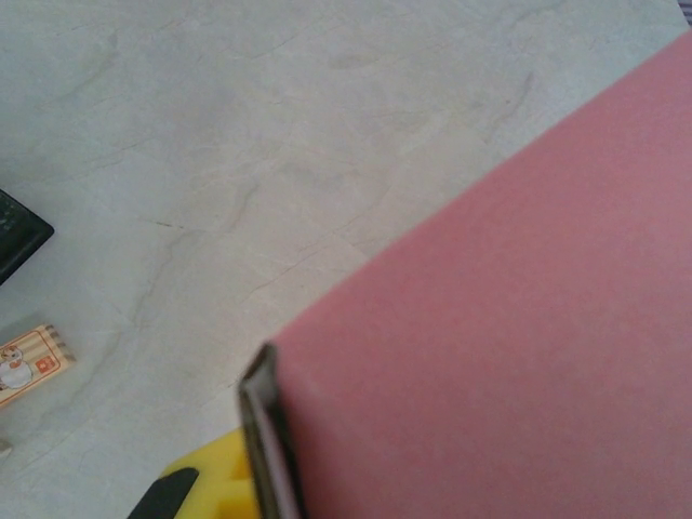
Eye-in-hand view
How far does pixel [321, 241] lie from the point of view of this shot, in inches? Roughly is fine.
Roughly 12 in.
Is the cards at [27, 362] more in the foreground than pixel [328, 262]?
Yes
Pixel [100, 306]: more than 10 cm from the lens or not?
Yes
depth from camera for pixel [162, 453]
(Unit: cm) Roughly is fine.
About 26 cm.
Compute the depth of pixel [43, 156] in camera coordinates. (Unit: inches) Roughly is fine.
It's roughly 11 in from the lens.
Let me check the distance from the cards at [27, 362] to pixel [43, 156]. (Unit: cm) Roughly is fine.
It comes to 13 cm.
